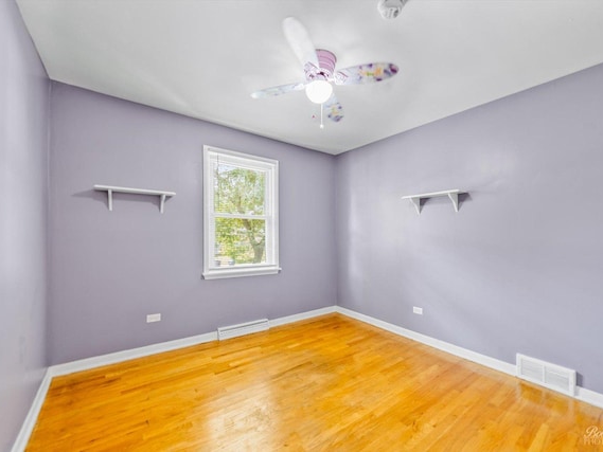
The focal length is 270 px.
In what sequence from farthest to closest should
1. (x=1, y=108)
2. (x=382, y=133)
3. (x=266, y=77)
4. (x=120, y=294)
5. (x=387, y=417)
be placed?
(x=382, y=133) > (x=120, y=294) > (x=266, y=77) > (x=387, y=417) > (x=1, y=108)

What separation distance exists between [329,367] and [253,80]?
9.28ft

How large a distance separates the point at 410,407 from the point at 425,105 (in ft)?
9.39

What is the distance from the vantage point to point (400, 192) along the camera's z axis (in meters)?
3.63

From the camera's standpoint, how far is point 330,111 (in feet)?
8.33

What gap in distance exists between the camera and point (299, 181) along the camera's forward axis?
4262 mm

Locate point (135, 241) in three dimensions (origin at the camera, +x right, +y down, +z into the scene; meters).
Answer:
(-1.76, 0.17, 2.95)

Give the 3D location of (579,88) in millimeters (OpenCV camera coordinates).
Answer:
(2349, -1163, 2197)

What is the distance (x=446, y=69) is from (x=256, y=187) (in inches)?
104

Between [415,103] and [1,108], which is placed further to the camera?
[415,103]

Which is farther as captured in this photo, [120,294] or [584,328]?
[120,294]

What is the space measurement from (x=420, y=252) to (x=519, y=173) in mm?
1338

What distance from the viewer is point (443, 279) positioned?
3.11 m

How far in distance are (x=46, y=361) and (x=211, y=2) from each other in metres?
3.16

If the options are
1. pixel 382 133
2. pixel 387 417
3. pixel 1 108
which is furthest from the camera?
pixel 382 133

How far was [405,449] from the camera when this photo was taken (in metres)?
1.67

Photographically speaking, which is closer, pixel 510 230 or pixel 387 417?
pixel 387 417

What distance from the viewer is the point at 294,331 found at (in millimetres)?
3684

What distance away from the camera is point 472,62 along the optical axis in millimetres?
2150

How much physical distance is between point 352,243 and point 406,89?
2.43m

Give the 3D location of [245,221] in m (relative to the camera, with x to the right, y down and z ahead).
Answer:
(-0.77, -0.06, 3.81)

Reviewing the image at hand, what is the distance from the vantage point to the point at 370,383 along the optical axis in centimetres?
240

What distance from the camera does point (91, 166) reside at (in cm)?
275
